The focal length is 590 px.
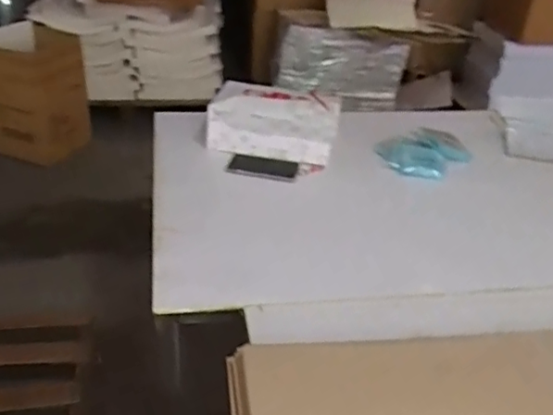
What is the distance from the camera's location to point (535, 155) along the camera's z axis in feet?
5.068

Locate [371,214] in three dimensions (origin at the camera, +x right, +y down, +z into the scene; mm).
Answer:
(237, 17, 1459)

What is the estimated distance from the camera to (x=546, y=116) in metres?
1.736

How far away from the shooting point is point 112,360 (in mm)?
1726

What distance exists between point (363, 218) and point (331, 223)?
0.083 metres

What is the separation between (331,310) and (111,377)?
3.350ft

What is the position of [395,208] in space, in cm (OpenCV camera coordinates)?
(29.7, 0.3, 146.2)

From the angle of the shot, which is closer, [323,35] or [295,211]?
[295,211]

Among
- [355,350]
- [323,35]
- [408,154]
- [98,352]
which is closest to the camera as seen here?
[355,350]

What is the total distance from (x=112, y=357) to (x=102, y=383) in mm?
94

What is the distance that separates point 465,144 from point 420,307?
702mm

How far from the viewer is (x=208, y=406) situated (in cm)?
183.9

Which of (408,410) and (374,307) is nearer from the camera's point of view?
(408,410)

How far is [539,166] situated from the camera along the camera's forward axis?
152.6 cm

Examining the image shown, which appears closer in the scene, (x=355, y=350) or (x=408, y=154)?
(x=355, y=350)

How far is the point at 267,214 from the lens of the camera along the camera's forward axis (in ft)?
4.652

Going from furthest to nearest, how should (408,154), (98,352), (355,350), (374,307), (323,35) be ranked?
(323,35), (98,352), (408,154), (374,307), (355,350)

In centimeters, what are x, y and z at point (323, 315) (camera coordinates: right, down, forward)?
(7.8, 17.7, 96.5)

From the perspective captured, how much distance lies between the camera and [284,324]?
37.49 inches

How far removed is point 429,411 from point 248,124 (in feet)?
2.470

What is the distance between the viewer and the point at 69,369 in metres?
1.682

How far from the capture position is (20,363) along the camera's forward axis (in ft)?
5.599

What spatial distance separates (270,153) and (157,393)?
876 millimetres
